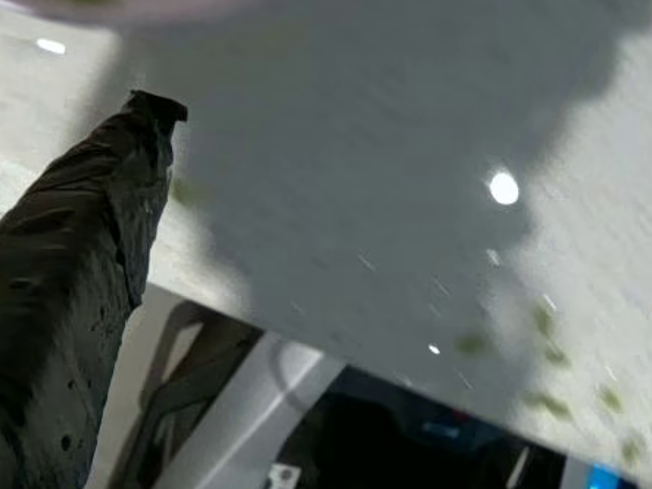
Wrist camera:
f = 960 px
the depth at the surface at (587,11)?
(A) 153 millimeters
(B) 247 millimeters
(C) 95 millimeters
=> (B) 247 millimeters
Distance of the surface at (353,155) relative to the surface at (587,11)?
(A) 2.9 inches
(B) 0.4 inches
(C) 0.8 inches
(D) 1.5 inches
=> (A) 2.9 inches
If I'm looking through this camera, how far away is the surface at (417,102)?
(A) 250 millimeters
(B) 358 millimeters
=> (A) 250 millimeters
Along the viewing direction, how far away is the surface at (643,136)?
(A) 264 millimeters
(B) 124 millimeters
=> (A) 264 millimeters
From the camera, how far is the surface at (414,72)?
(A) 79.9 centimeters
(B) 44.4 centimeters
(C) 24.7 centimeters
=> (C) 24.7 centimeters
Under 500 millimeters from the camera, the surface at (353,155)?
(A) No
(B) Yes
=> (B) Yes
